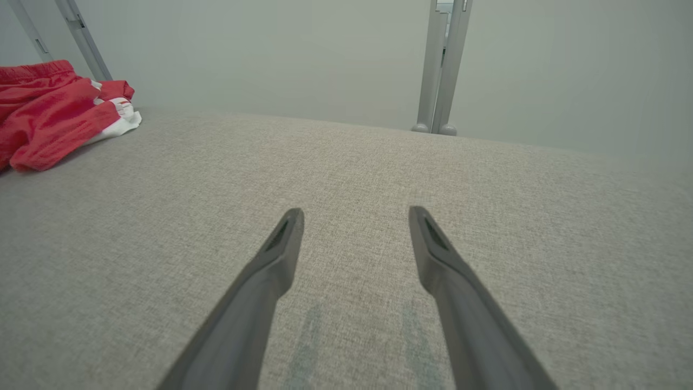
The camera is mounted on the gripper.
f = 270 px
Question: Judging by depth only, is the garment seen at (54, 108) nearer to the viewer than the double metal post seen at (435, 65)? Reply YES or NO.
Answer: YES

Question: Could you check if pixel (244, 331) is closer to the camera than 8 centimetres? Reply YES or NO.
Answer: YES

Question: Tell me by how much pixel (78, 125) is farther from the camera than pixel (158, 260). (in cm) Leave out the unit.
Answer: 12.2

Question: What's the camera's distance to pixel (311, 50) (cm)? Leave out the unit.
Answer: 58.4

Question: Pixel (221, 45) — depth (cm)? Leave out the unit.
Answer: 63.3

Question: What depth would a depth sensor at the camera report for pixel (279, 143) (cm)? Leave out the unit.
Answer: 28.0

